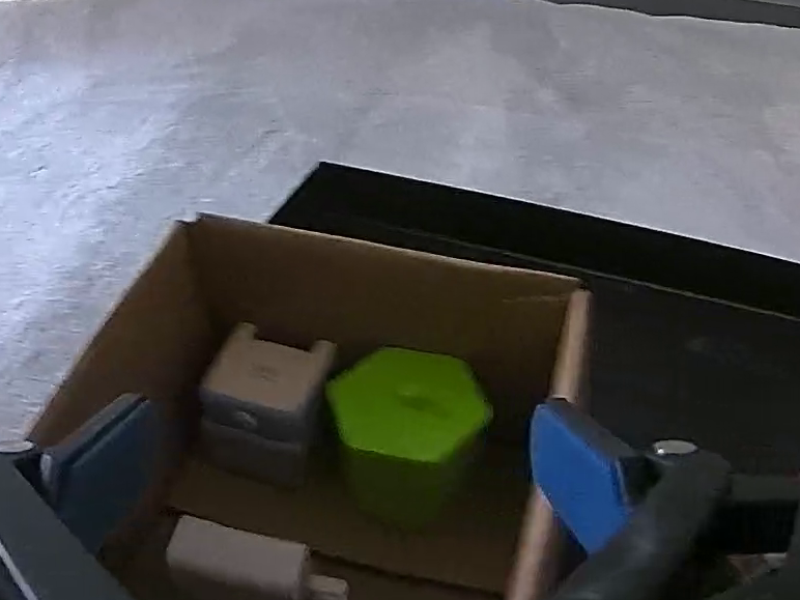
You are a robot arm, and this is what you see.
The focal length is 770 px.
Question: Which of the two, the white bedcover or the grey stacked block, is further from the camera?
Answer: white bedcover

Question: Which of the two, the green lidded pot or the black tray, is further from the camera?
Answer: black tray

Question: Grasp planning: width of the green lidded pot? (in centimeters) Leave out the unit.
Answer: 5.1

Question: Ignore everything else; how wide is the grey stacked block? (in centimeters) Leave out the unit.
Answer: 4.5

